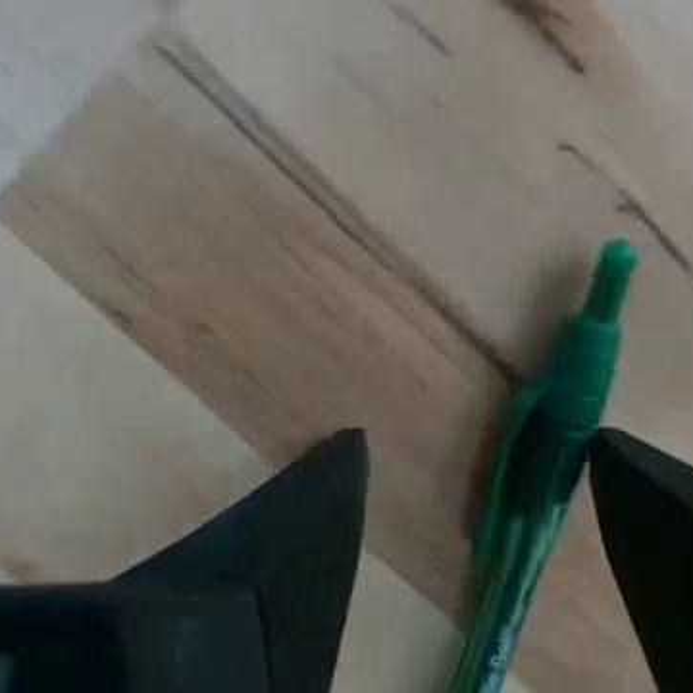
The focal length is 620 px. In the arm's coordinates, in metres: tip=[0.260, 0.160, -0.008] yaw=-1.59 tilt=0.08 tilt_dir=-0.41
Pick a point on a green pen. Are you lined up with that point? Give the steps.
Green pen: pixel (553, 420)
Going straight down, the gripper lands at: (485, 450)
Gap right in the picture ≈ 0.011 m
Gap up in the picture ≈ 0.008 m
Picture right, in the arm's axes = (cos(yaw), sin(yaw)) = (cos(-1.59), sin(-1.59)) = (-0.019, -1.000)
Picture up, in the arm's axes = (-sin(yaw), cos(yaw)) = (1.000, -0.019)
Move = gap right × picture right + gap up × picture up = 0.011 × (-0.019, -1.000) + 0.008 × (1.000, -0.019) = (0.008, -0.011) m
Target = tip + move = (0.260, 0.160) + (0.008, -0.011) = (0.268, 0.149) m
Length of the move = √(0.008² + (-0.011)²) = 0.014 m
Lined up (within 0.02 m)? 0.014 < 0.02, so yes
